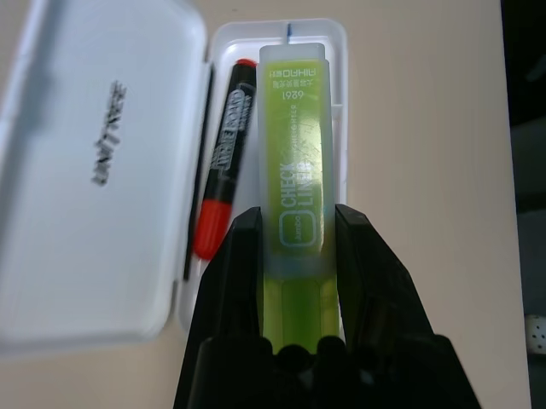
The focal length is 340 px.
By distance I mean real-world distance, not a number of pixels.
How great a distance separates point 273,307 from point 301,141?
0.056m

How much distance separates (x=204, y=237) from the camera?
18.4 cm

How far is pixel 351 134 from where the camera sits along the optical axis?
0.676ft

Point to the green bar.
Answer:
(292, 154)

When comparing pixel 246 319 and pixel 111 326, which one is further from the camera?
pixel 111 326

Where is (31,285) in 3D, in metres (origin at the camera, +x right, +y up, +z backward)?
(-0.094, -0.031, -0.130)

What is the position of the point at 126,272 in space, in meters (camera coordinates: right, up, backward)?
(-0.071, -0.032, -0.164)

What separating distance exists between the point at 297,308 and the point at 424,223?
0.113m

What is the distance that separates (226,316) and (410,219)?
0.147 metres

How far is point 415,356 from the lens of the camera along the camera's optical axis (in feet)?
0.199

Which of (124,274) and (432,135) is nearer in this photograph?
(124,274)

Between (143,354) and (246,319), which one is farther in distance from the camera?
(143,354)

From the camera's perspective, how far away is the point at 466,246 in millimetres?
183

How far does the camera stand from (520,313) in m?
0.172

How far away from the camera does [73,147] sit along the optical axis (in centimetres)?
14.9

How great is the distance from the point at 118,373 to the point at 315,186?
15.6 cm

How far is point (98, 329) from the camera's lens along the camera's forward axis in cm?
15.0

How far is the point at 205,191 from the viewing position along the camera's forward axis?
0.630 ft
